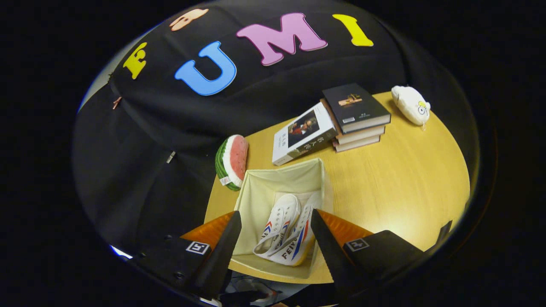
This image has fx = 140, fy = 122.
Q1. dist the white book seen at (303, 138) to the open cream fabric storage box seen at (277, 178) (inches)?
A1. 7.4 inches.

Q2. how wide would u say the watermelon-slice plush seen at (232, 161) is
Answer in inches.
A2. 5.5 inches.

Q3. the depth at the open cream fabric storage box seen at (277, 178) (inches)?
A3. 14.0 inches.

